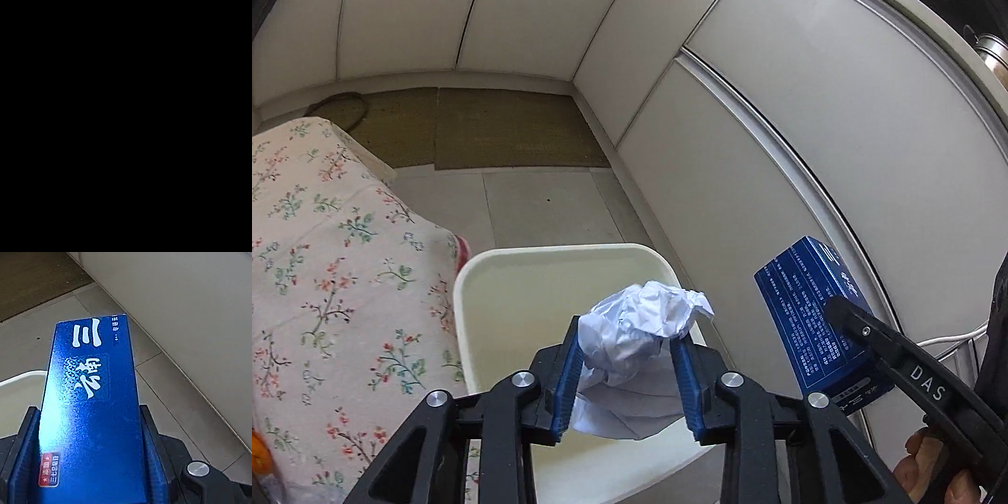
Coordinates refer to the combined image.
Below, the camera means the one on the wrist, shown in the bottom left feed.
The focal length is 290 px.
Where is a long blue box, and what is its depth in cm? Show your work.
Position in the image: (91, 409)
Opposite edges: (38, 433), (141, 427)
Size in pixels = √((141 - 38)² + (433 - 427)²) = 103 px
Physical size ≈ 3.7 cm
Depth = focal length · physical size / size in pixels = 290 · 3.7 / 103 = 10.4 cm
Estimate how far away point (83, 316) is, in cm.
75.4
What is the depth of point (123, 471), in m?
0.085
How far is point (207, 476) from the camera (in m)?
0.070
